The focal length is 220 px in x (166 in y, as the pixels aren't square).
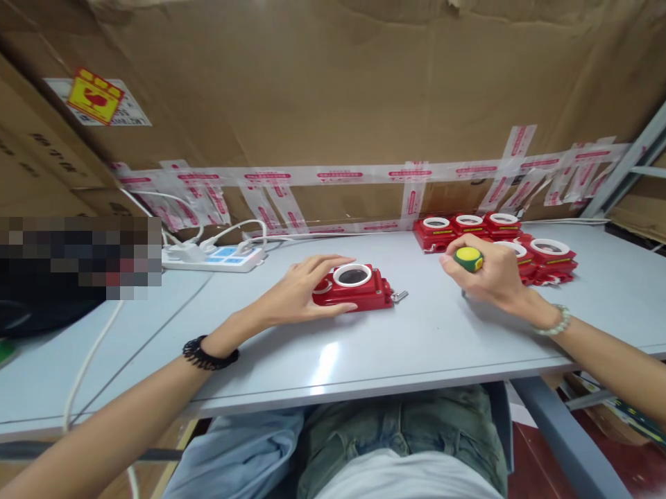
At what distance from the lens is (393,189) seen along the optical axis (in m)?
0.429

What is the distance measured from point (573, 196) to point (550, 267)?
321 mm

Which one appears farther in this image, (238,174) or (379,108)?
(238,174)

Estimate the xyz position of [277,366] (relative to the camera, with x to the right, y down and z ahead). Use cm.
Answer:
(-6.1, 18.1, 28.0)

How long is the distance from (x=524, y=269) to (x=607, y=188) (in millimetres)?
413

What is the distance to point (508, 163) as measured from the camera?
35.7 centimetres

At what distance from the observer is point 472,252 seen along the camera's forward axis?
0.201m

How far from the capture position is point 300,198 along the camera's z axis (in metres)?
0.482

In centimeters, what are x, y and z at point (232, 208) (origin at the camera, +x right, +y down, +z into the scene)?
(-21.0, -11.8, 54.3)

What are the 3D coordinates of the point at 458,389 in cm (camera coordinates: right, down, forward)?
(23.9, 35.8, 38.0)

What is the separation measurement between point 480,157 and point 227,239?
662mm

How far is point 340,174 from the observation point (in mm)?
417

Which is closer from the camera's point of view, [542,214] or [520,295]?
[520,295]

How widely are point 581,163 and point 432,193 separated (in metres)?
0.330

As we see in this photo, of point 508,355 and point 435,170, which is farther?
point 435,170

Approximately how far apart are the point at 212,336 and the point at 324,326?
123 mm

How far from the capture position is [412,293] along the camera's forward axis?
0.335m

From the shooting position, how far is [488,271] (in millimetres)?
196

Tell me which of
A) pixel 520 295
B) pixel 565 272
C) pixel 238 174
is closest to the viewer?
pixel 520 295

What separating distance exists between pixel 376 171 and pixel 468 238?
264 mm

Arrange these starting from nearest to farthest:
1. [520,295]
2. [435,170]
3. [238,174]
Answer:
[520,295] < [435,170] < [238,174]

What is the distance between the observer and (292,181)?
1.459 ft

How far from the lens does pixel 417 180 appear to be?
401 millimetres
